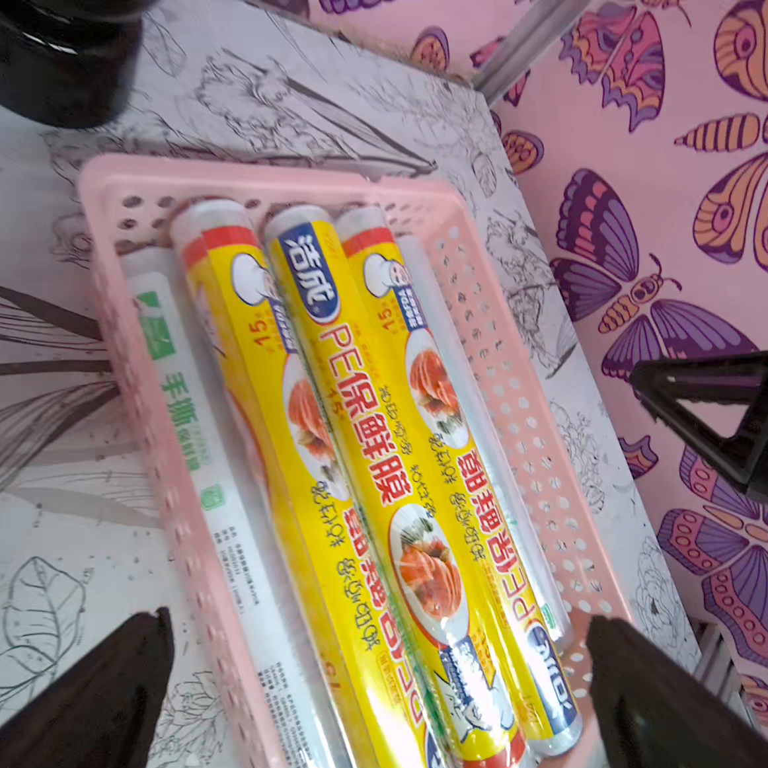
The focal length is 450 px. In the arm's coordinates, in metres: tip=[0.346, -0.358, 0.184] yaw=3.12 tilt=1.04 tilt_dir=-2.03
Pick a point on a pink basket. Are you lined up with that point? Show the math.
Pink basket: at (135, 191)
Going straight down, the gripper lands at: (233, 627)
Error right in the image ≈ -0.065 m
Error up in the image ≈ 0.158 m
Image right, in the arm's axes = (cos(yaw), sin(yaw)) = (cos(3.12), sin(3.12)) = (-1.000, 0.022)
Image up, in the arm's axes = (-sin(yaw), cos(yaw)) = (-0.022, -1.000)
Move = error right * image right + error up * image up = -0.065 * (-1.000, 0.022) + 0.158 * (-0.022, -1.000) = (0.062, -0.159) m
New position = tip + move = (0.346, -0.358) + (0.062, -0.159) = (0.408, -0.517) m
Length of the move = sqrt(0.062^2 + (-0.159)^2) = 0.171 m
Lined up (within 0.02 m)? 0.171 >= 0.02, so no
